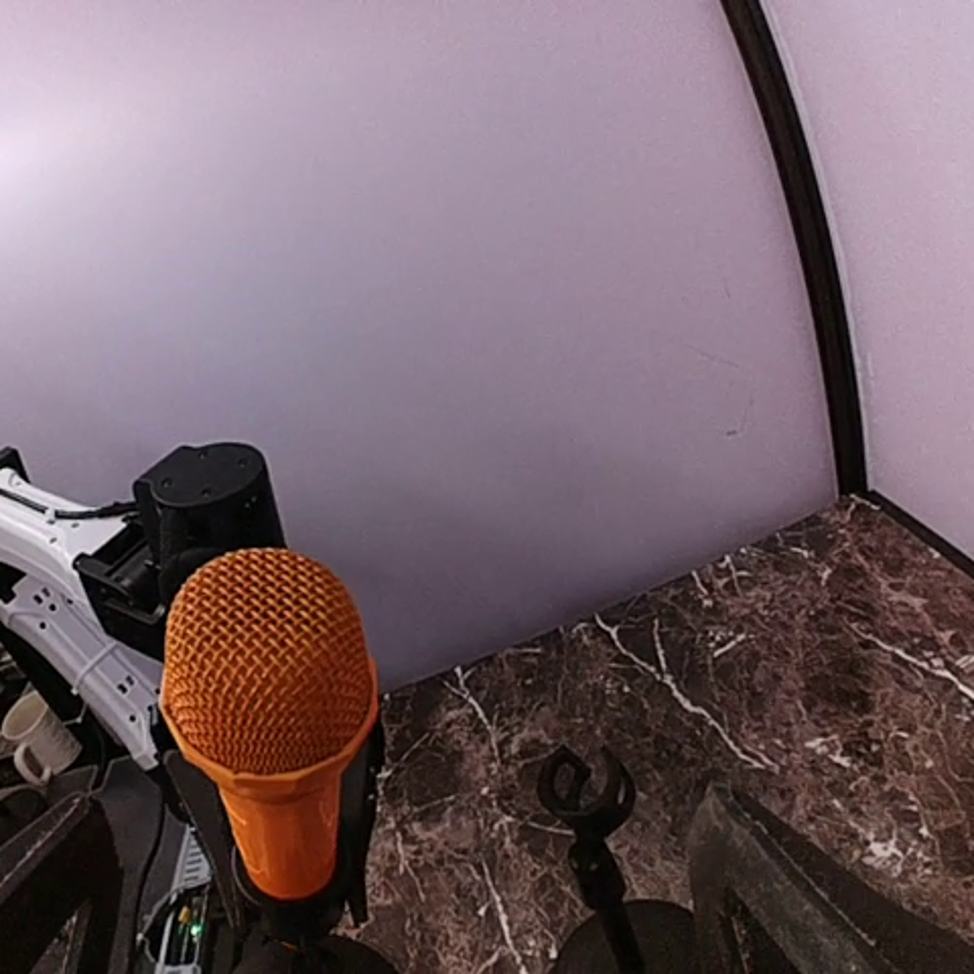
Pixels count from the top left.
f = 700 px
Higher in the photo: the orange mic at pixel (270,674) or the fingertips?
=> the orange mic at pixel (270,674)
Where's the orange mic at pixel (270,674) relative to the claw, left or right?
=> left
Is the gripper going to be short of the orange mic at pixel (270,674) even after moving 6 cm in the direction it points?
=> no
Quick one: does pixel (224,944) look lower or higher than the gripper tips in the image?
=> lower
